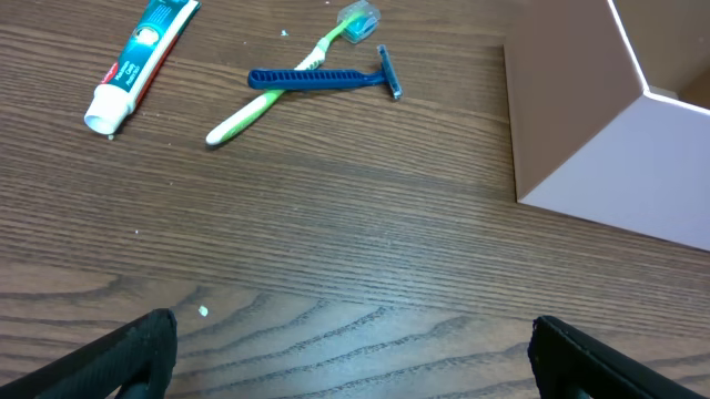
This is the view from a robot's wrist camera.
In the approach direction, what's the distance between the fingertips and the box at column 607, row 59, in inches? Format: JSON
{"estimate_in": 5.6}
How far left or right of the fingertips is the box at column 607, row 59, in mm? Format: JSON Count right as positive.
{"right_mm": 139}
